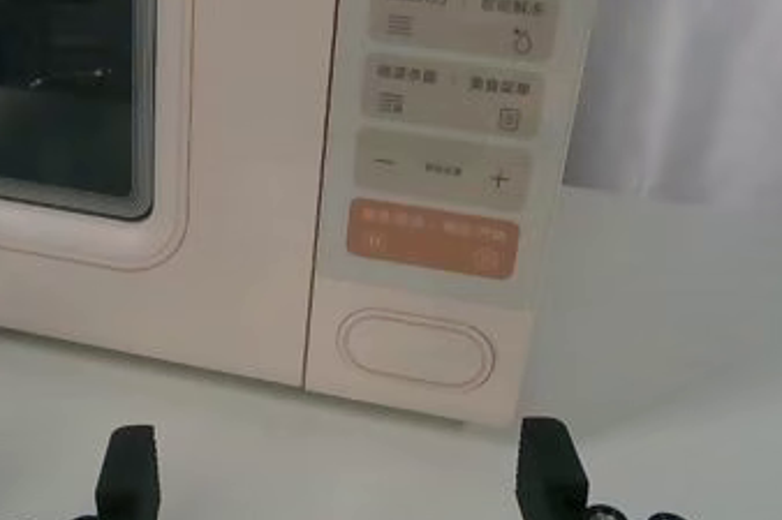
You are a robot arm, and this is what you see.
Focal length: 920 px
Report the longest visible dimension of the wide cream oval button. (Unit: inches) About 2.3 inches.
